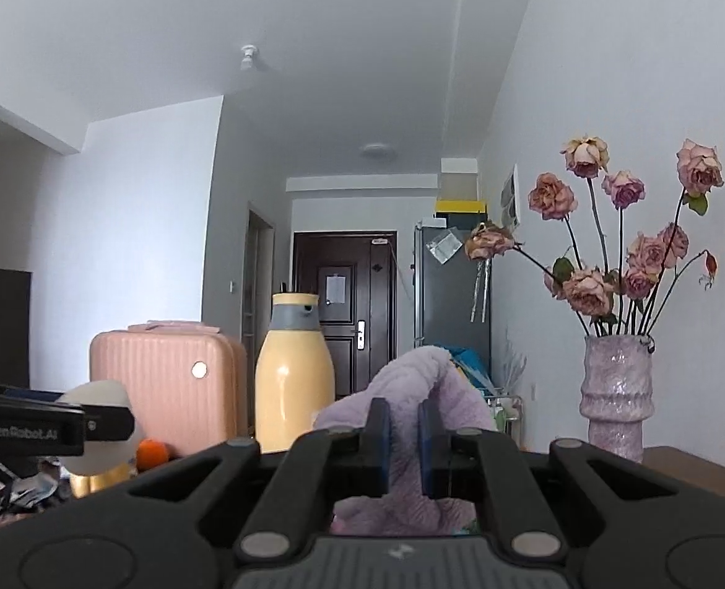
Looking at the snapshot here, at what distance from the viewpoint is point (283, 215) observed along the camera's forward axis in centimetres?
503.1

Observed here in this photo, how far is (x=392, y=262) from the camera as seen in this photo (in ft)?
16.947

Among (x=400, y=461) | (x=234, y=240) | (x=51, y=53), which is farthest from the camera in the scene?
(x=234, y=240)

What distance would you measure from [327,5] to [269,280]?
2916 millimetres

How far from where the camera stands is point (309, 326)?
779 millimetres

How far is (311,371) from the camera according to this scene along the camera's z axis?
2.482 ft

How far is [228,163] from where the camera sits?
134.54 inches

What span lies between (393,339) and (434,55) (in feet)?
10.446

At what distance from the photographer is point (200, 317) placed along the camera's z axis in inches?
118.22

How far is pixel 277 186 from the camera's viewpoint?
4.756 meters

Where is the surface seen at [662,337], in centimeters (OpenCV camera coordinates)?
(67.0, 9.8, 87.6)

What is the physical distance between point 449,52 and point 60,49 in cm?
258.6

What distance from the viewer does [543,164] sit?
1.875 m

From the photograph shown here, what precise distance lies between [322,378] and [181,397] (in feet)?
0.857

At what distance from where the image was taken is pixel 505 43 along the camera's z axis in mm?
2260

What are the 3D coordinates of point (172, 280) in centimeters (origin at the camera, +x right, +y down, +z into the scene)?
(-133.8, -10.0, 305.0)

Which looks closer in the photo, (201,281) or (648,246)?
(648,246)

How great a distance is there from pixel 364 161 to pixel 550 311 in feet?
10.418

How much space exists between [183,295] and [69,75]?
1.902 m

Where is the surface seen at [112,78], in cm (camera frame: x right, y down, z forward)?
(-186.4, -155.8, 274.9)

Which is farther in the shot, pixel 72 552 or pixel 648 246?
pixel 648 246

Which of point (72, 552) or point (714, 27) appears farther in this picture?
point (714, 27)

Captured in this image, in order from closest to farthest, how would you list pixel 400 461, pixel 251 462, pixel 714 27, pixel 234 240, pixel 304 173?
pixel 251 462 → pixel 400 461 → pixel 714 27 → pixel 234 240 → pixel 304 173
